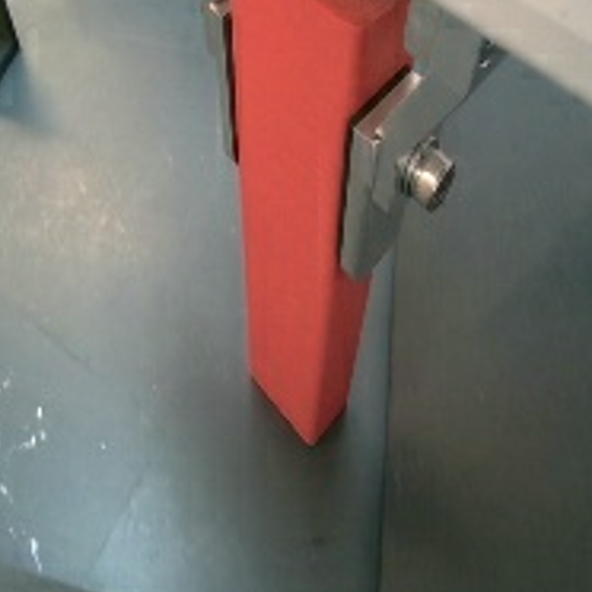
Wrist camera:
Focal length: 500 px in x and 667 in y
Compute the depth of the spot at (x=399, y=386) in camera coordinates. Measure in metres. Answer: 0.220 metres.
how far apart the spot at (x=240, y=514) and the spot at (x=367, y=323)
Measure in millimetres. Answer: 92 millimetres.
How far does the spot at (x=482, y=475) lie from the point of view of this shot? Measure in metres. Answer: 0.175 metres.
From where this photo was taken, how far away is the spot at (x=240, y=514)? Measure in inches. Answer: 8.0 inches.
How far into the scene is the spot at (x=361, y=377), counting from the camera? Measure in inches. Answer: 9.2 inches.
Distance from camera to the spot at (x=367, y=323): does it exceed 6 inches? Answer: Yes.
